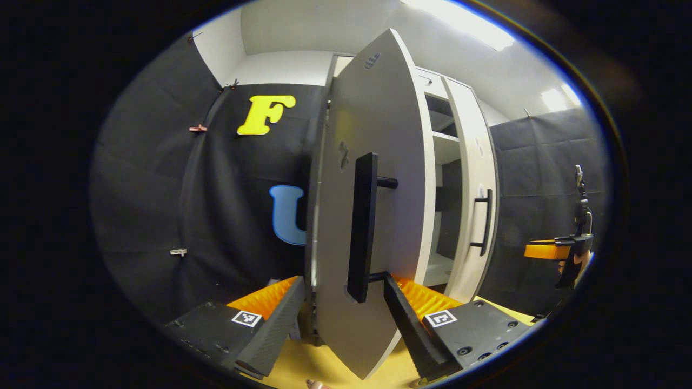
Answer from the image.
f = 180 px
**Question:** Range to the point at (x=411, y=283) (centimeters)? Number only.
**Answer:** 11.6

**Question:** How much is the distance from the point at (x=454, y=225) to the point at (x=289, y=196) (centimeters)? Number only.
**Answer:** 76.7

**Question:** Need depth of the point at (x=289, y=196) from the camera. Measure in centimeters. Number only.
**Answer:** 83.3

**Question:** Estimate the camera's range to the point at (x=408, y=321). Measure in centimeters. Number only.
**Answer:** 6.8

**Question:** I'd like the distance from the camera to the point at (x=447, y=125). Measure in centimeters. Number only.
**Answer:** 58.6

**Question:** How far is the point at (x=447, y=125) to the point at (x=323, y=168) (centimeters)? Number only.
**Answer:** 59.5

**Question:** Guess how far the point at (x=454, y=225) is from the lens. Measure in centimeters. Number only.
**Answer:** 58.1

